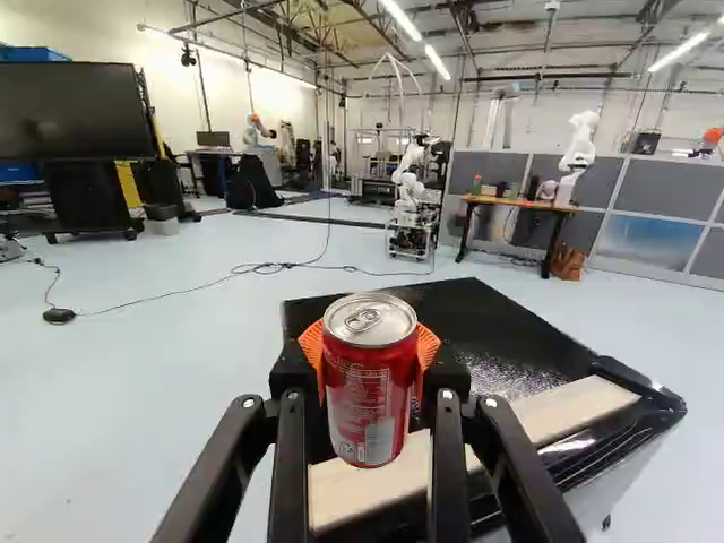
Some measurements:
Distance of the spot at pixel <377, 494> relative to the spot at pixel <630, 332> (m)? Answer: 2.571
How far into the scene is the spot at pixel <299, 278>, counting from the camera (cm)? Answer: 245.5
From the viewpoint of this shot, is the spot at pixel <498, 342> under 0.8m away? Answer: yep
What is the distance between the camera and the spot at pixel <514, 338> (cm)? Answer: 46.1
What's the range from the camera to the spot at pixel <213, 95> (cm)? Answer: 560.1
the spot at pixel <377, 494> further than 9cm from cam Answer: yep
